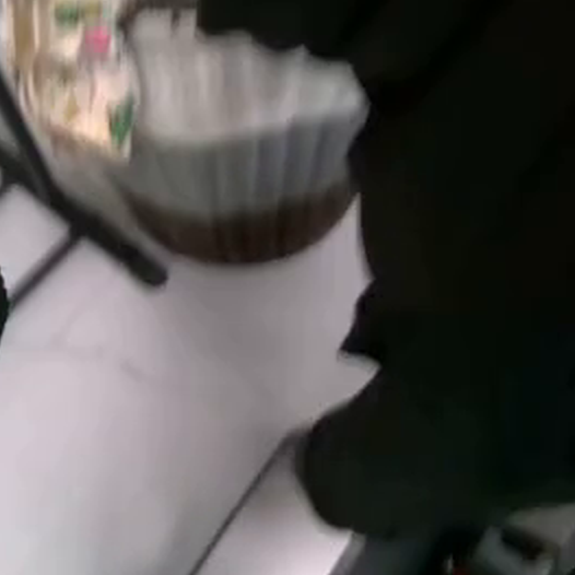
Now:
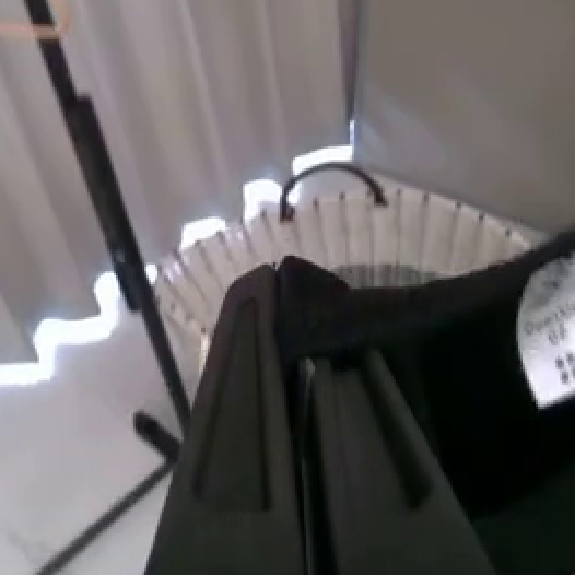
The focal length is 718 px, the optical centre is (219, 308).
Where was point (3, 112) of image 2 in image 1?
out of view
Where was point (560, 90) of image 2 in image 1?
out of view
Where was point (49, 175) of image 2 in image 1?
out of view
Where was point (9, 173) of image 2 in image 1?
out of view
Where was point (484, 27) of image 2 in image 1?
out of view
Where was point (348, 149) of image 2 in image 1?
out of view
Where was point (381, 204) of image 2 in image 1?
out of view
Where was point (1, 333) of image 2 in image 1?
out of view
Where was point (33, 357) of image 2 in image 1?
out of view
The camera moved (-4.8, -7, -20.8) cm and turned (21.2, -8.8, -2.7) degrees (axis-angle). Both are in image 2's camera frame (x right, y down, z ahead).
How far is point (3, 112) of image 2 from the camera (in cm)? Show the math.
Match in image 1: out of view, so can't triangulate
Depth: about 125.7 cm
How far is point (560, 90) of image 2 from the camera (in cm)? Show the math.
Match in image 1: out of view, so can't triangulate
Depth: about 139.2 cm
